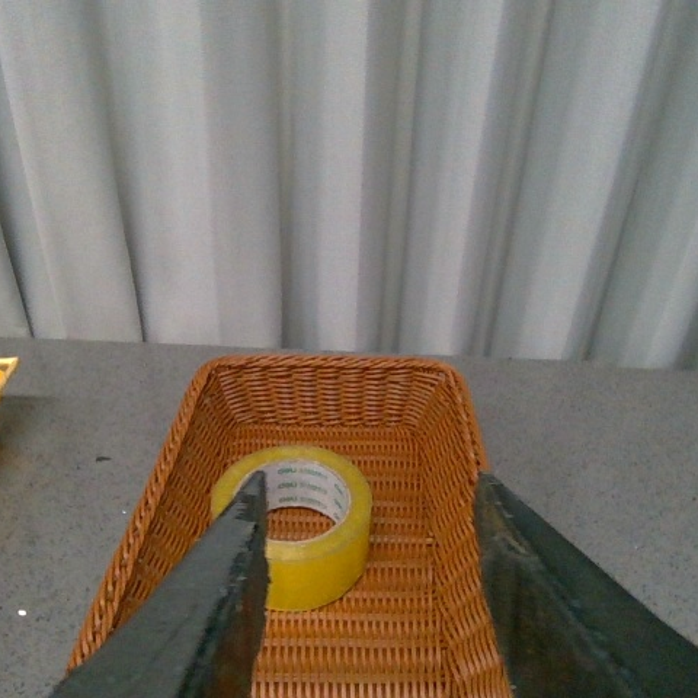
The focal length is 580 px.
Teleop question: on the wrist feed, do I drive up or down to aim at the tape?
Down
How far left or right should I steer the arm to line up with the basket at [409, 633]?
2.1 inches to the right
Forward distance along the tool axis, fingertips to the basket at [409, 633]?
6.1 inches
How deep is the tape relative to the fingertips, in the gripper's pointing direction?
6.7 inches
What is the vertical displacement of the basket at [409, 633] from the gripper axis in the gripper's own frame?
10.6 inches down
